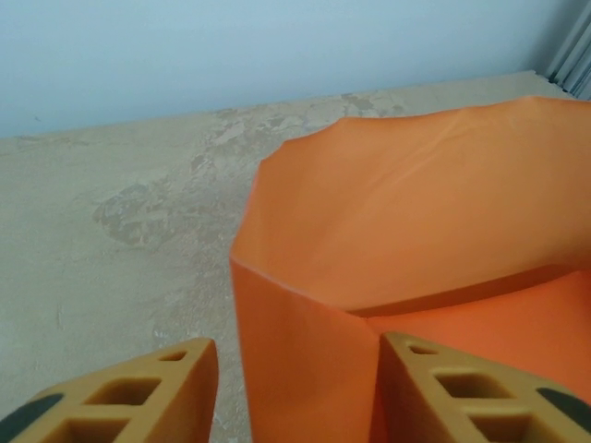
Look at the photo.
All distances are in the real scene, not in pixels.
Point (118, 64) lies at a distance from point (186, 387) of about forty-five centimetres.
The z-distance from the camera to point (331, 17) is forty-seven centimetres.
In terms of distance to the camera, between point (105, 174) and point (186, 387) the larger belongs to point (105, 174).
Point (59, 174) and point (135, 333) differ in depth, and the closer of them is point (135, 333).
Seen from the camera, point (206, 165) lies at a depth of thirty-eight centimetres.
